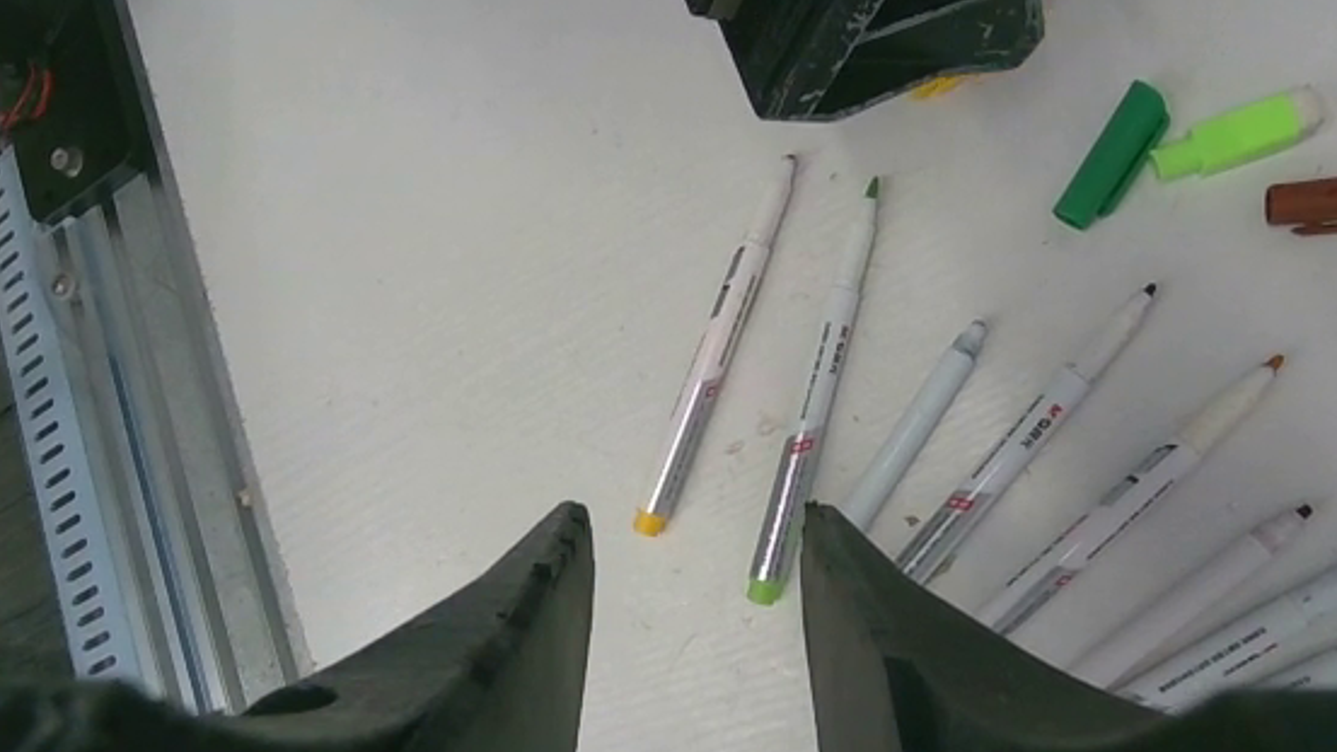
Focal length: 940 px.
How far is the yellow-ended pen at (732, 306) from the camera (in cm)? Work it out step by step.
Real size ≈ 13.0 cm
Edges: (647, 536), (788, 155)
Apparent size = √((788 - 647)² + (536 - 155)²) = 406 px
Distance from the camera = focal length × real size / apparent size = 940 × 13.0 / 406 = 30.1 cm
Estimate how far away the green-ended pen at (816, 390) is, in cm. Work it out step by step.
Real size ≈ 13.5 cm
Edges: (761, 602), (873, 176)
Apparent size = √((873 - 761)² + (602 - 176)²) = 440 px
Distance from the camera = focal length × real size / apparent size = 940 × 13.5 / 440 = 28.8 cm
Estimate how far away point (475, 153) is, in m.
0.348
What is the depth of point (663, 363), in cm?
31.4
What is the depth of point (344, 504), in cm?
35.7
